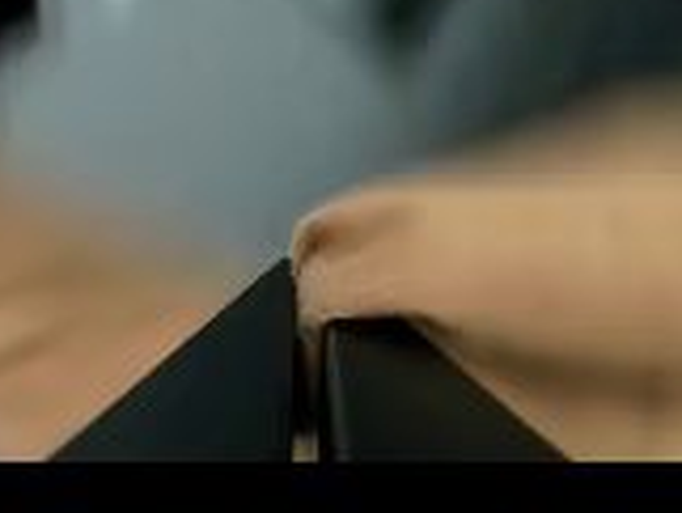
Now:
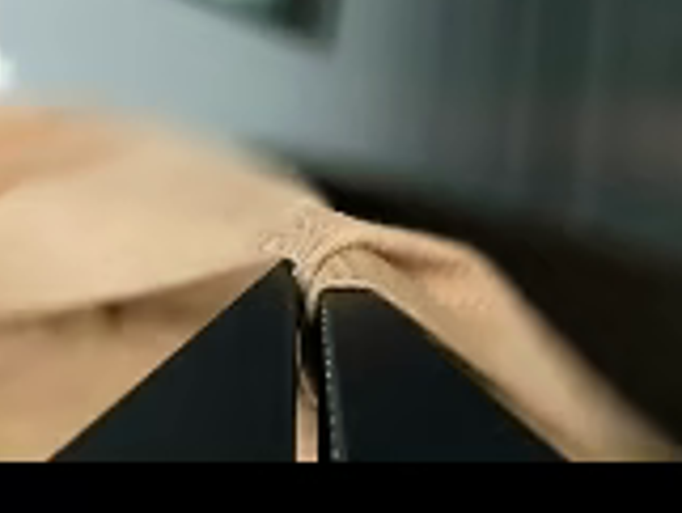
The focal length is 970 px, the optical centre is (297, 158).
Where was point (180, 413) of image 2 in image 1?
on the gripper
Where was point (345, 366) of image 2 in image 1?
on the gripper
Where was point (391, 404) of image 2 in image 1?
on the gripper
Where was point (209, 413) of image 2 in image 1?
on the gripper
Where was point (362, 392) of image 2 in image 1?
on the gripper
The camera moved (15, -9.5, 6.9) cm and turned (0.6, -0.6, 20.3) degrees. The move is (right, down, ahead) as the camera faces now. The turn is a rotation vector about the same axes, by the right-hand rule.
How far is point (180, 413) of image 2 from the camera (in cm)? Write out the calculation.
Same point in image 1: it moves with the camera, so can't triangulate
Depth by eye ~ 13.0 cm
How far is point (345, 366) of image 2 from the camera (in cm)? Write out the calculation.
Same point in image 1: it moves with the camera, so can't triangulate
Depth by eye ~ 14.8 cm
